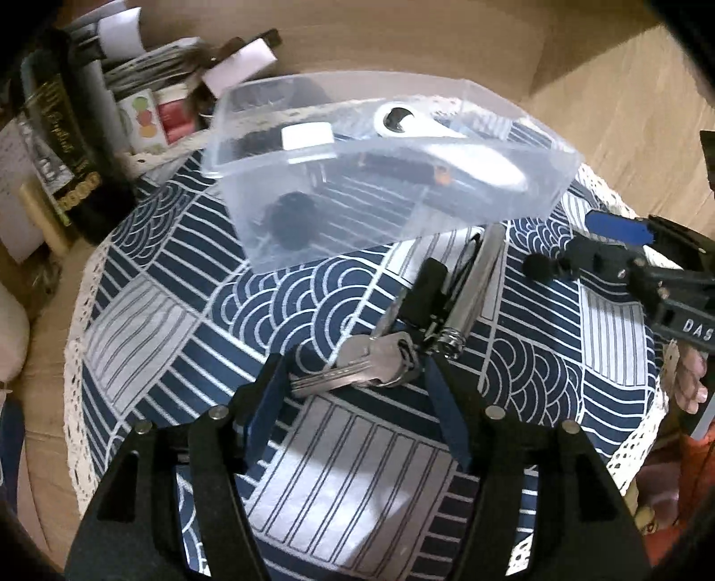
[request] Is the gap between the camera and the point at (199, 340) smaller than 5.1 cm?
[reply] No
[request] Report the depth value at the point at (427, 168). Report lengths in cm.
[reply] Approx. 12.2 cm
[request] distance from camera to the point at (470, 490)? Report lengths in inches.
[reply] Approx. 3.7 in
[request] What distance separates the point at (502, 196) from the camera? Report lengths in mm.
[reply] Approx. 164 mm
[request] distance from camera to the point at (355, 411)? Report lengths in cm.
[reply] Approx. 11.6 cm
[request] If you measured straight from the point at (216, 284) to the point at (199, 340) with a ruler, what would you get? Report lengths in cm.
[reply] Approx. 3.4 cm
